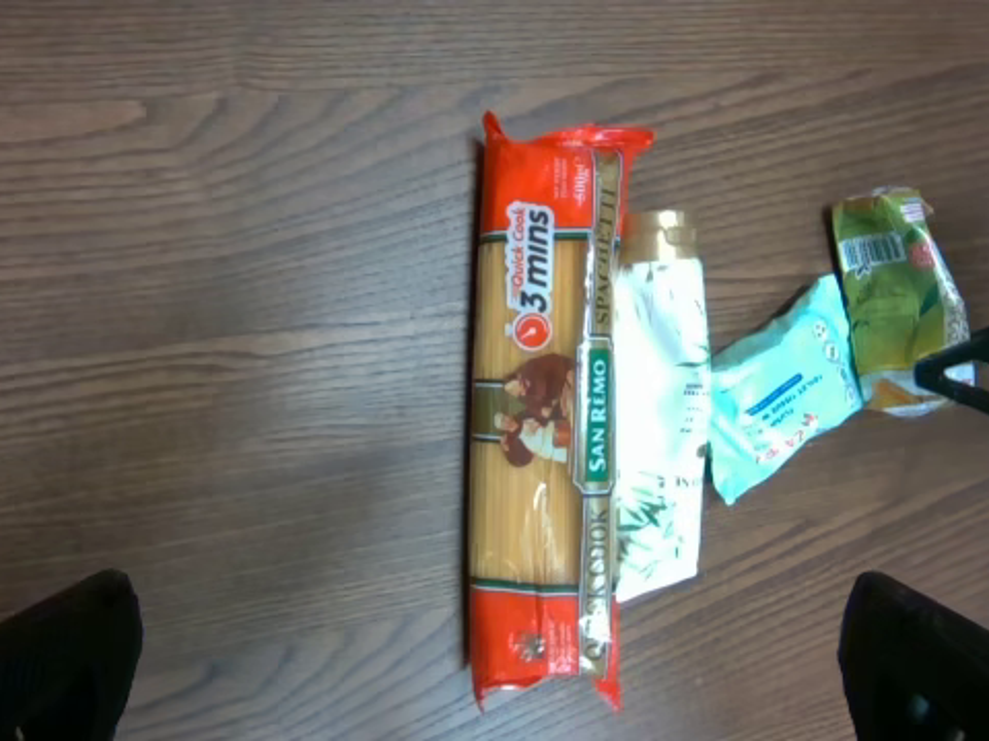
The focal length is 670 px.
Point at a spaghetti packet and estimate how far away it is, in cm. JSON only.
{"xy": [542, 620], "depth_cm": 33.9}
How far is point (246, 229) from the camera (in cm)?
34.2
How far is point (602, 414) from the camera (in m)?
0.34
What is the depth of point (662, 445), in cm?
35.5
